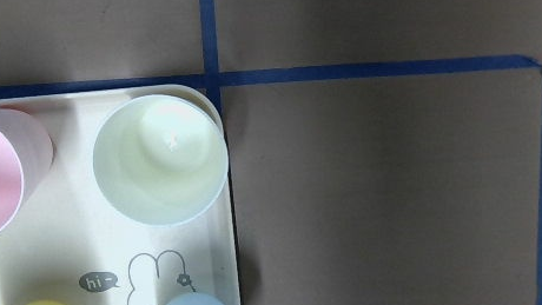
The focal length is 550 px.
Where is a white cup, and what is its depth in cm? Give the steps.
Location: (160, 152)
Opposite edges: (93, 160), (227, 160)
Span in the image = 227 - 93 = 134 px
True span ~ 8.2 cm
Depth = focal length * true span / span in the image = 550 * 8.2 / 134 = 33.7 cm
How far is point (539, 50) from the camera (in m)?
0.35
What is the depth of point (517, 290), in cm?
38.2
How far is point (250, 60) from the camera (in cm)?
35.2
